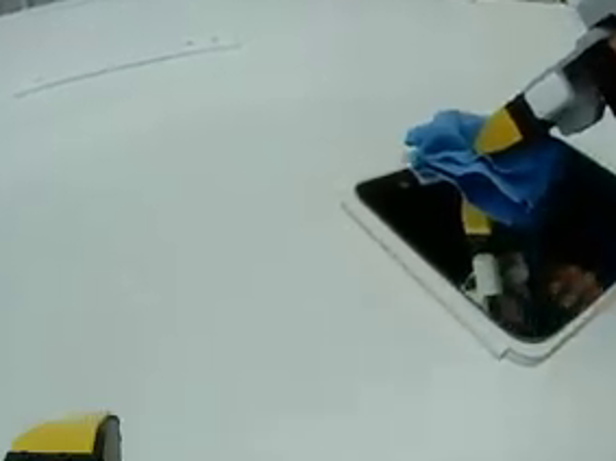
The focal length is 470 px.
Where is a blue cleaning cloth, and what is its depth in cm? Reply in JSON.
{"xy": [506, 185], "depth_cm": 31.7}
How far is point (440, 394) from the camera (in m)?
0.20
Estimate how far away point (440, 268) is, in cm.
25.8
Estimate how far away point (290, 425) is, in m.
0.18
